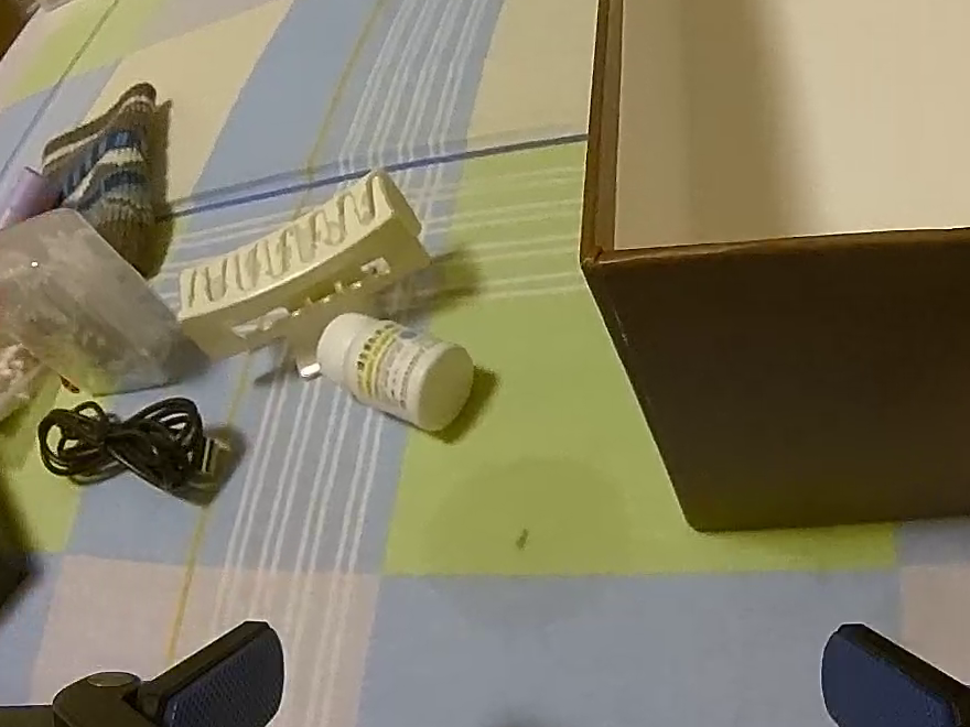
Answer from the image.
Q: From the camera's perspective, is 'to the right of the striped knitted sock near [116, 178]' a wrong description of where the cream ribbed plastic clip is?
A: no
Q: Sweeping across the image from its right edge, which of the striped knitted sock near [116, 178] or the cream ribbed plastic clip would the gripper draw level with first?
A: the cream ribbed plastic clip
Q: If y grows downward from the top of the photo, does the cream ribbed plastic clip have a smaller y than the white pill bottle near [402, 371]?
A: yes
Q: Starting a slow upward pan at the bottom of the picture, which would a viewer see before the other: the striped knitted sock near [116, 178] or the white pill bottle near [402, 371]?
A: the white pill bottle
